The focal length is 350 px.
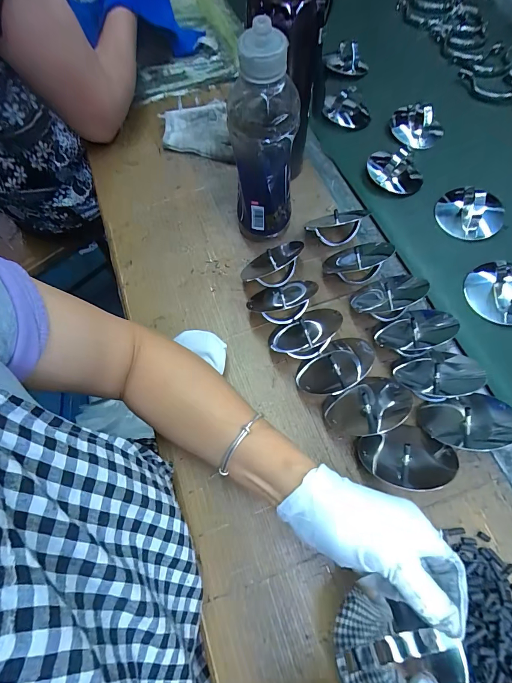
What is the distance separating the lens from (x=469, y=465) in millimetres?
345

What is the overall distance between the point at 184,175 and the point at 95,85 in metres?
0.159

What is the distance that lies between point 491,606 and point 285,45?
0.489m

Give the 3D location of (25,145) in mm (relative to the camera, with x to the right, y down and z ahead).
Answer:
(-328, -279, 495)

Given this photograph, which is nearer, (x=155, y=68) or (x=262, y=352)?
(x=262, y=352)

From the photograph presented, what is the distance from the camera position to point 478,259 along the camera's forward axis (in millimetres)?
437

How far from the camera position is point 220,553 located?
1.064 feet

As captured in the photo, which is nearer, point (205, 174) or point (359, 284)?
point (359, 284)

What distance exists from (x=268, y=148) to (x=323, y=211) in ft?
0.583

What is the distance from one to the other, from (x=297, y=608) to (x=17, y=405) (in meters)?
0.282

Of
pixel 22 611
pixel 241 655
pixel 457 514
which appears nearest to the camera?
pixel 22 611

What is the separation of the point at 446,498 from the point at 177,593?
254 millimetres

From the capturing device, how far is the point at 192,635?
26.7cm

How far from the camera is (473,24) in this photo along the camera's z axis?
0.682m

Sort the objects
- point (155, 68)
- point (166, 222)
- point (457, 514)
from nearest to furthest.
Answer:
point (457, 514)
point (166, 222)
point (155, 68)

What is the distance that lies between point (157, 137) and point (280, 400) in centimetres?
46.6

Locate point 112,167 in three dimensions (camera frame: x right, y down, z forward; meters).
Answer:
(-0.229, -0.277, 0.553)

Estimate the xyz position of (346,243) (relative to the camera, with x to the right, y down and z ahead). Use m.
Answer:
(0.118, -0.128, 0.454)

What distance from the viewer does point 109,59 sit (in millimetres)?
625

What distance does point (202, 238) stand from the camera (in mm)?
474

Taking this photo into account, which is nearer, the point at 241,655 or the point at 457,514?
the point at 241,655

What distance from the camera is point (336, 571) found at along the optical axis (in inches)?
12.23

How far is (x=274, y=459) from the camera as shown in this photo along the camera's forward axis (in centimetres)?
27.6
